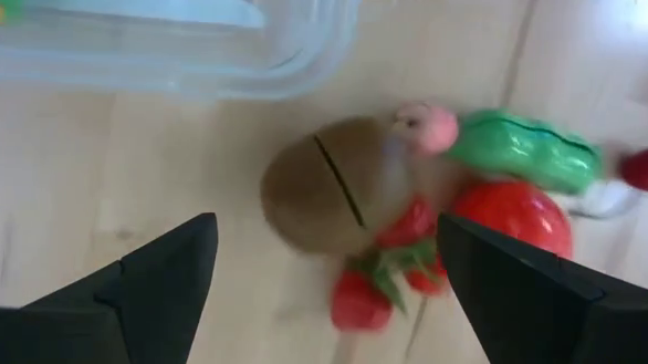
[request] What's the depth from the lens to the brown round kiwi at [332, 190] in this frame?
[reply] 14.1 centimeters
